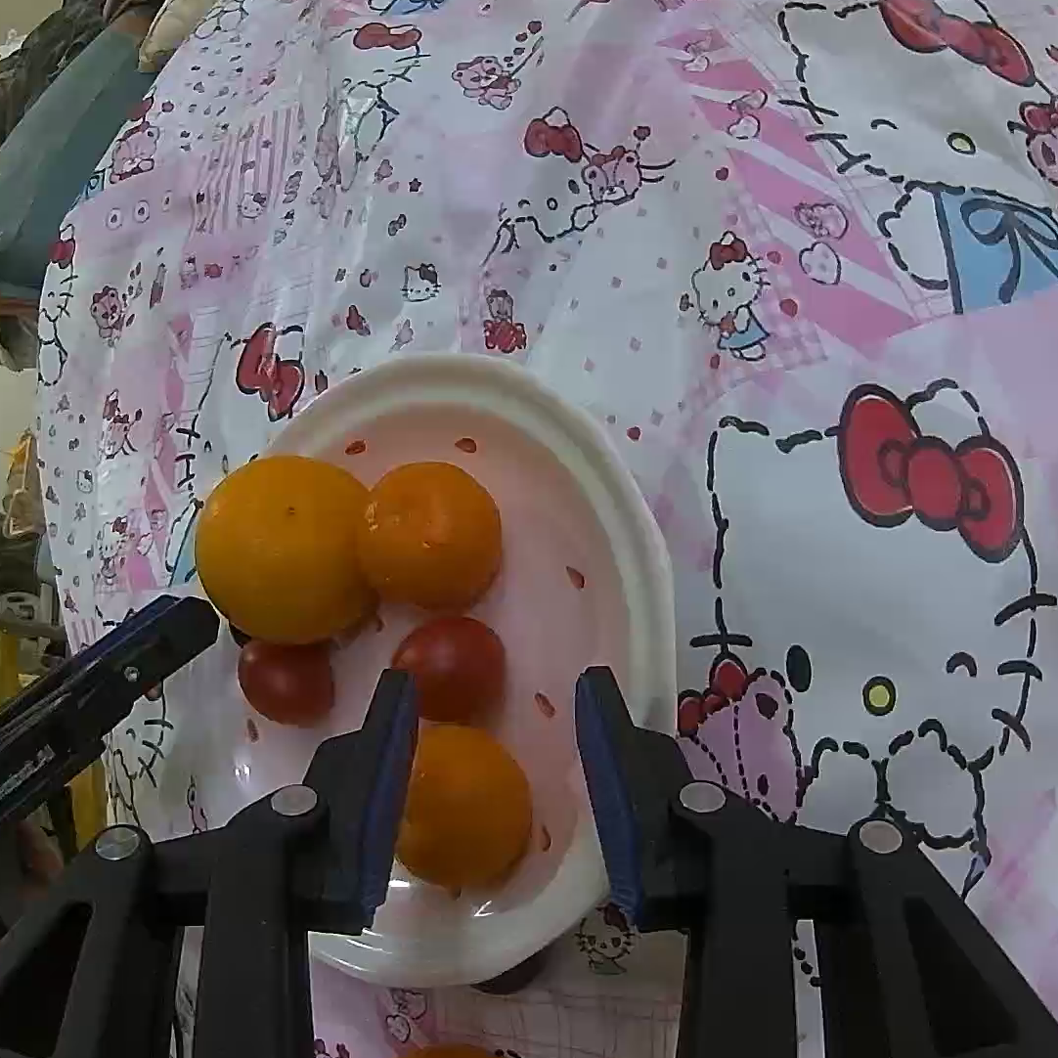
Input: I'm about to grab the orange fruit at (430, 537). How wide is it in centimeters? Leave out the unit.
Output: 4.1
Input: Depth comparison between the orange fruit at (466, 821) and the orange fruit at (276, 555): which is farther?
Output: orange fruit at (276, 555)
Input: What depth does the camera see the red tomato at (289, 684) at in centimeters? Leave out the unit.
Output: 19.5
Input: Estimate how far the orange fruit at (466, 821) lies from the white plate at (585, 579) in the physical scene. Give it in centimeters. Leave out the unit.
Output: 7.1
